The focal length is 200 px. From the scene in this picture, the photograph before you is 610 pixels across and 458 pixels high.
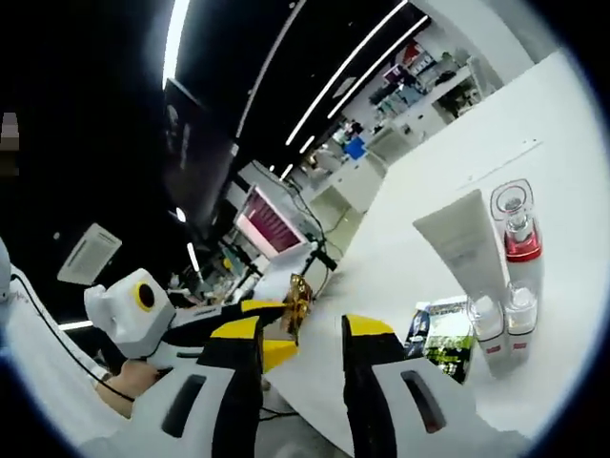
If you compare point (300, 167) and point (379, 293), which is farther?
point (300, 167)

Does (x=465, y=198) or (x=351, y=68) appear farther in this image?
(x=351, y=68)

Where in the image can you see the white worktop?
[534,114]

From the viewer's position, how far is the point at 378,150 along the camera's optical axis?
1.856 meters

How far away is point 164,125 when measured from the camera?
19.59 inches

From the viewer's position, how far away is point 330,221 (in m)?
3.822

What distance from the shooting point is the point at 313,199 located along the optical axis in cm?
370.4

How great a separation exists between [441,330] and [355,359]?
23.9 centimetres

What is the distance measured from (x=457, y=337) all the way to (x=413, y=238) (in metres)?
0.297

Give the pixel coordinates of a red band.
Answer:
(525,257)

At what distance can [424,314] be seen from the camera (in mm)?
255

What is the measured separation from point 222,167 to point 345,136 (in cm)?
537.9

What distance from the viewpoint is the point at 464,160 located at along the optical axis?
1.408 feet

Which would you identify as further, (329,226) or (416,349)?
(329,226)

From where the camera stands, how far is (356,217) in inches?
130.95

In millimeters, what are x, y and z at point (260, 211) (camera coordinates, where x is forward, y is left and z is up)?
(628, 129, 59)

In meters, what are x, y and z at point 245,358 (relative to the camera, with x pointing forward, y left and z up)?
(0.065, 0.022, -0.050)

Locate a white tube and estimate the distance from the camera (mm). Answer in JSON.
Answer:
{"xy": [462, 250], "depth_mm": 120}

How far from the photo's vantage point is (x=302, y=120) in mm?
4906

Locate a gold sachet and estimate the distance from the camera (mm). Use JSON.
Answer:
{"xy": [300, 301], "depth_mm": 163}

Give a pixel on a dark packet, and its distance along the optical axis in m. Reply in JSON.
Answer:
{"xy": [440, 334], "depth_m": 0.201}

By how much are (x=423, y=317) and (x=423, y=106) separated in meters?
2.495
